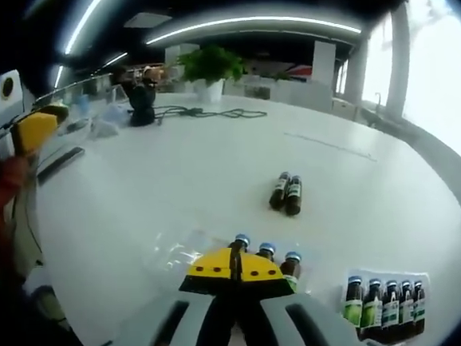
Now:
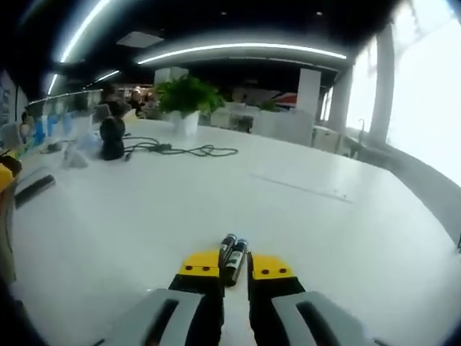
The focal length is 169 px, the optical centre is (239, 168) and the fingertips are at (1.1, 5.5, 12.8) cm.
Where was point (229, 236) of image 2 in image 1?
[284, 174]
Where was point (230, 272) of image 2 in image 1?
[293, 200]
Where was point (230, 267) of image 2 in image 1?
[293, 196]
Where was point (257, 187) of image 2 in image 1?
[293, 142]
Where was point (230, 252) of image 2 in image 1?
[288, 186]
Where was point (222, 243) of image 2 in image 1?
[280, 178]
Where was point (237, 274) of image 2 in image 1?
[299, 202]
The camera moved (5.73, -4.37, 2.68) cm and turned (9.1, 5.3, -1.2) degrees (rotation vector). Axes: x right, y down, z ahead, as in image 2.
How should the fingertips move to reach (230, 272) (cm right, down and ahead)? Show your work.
Same point in image 1: (293, 200)
Lens distortion: too large to triangulate
Estimated depth ≈ 16.0 cm
Right of the camera ≈ -1.0 cm
Down from the camera ≈ 11.5 cm
From the fingertips = (right, down, depth) − fingertips = (-1.0, 11.5, 16.0) − (1.1, 5.5, 12.8) = (-2.1, 6.0, 3.2) cm
Is that point where the fingertips would close? no
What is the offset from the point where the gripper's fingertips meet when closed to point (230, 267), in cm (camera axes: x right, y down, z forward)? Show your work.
Same point in image 1: (293, 196)
Lens distortion: too large to triangulate
Estimated depth ≈ 16.6 cm
Right of the camera ≈ -1.0 cm
Down from the camera ≈ 11.1 cm
From the fingertips = (right, down, depth) − fingertips = (-1.0, 11.1, 16.6) − (1.1, 5.5, 12.8) = (-2.1, 5.6, 3.8) cm
Is that point where the fingertips would close? no
